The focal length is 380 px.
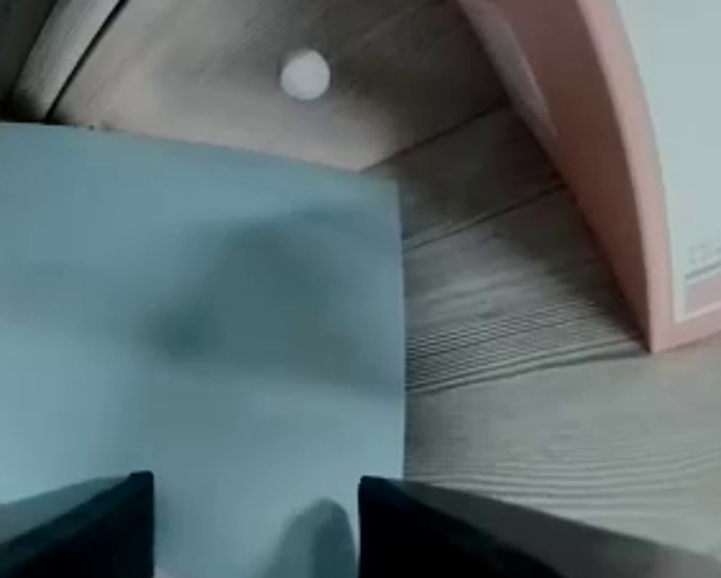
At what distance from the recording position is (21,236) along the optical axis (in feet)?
0.371

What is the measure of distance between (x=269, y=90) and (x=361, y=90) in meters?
0.088

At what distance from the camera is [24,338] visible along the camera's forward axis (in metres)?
0.095

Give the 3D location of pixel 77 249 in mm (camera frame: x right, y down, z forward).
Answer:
(-104, -16, 118)

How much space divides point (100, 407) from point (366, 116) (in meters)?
0.341

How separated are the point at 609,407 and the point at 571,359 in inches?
1.09

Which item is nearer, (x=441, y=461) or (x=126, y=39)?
(x=441, y=461)

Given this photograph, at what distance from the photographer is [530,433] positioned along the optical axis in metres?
0.154

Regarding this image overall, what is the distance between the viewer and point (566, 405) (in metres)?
0.153

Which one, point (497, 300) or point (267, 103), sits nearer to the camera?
point (497, 300)

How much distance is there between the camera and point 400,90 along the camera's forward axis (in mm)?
336

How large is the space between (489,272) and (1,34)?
0.431 meters

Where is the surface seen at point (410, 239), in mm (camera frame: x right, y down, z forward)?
(36, -36, 284)

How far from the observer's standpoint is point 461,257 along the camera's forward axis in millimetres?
243

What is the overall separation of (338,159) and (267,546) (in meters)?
0.366

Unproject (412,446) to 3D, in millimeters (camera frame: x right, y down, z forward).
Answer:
(27, 73, 178)

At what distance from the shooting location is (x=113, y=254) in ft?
0.402

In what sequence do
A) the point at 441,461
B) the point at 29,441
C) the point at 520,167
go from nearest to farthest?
the point at 29,441
the point at 441,461
the point at 520,167

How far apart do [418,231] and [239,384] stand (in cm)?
20.2

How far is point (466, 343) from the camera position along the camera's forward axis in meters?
0.200

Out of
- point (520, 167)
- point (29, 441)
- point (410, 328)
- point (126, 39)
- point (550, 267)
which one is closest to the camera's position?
point (29, 441)

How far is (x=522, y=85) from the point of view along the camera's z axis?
0.198 metres

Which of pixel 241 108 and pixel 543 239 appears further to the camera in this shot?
pixel 241 108
